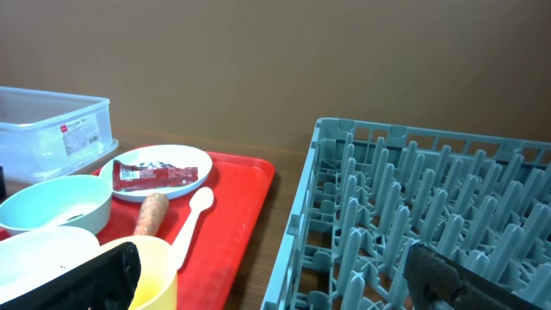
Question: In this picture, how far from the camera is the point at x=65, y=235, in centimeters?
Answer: Approximately 29.9 centimeters.

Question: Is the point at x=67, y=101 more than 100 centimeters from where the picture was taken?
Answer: No.

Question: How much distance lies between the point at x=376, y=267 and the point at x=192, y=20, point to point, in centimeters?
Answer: Approximately 55.8 centimeters.

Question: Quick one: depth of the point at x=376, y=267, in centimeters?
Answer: Approximately 32.3 centimeters.

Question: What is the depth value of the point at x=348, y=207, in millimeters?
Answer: Approximately 356 millimeters.

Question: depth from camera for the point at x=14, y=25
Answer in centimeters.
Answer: Approximately 66.2 centimeters.

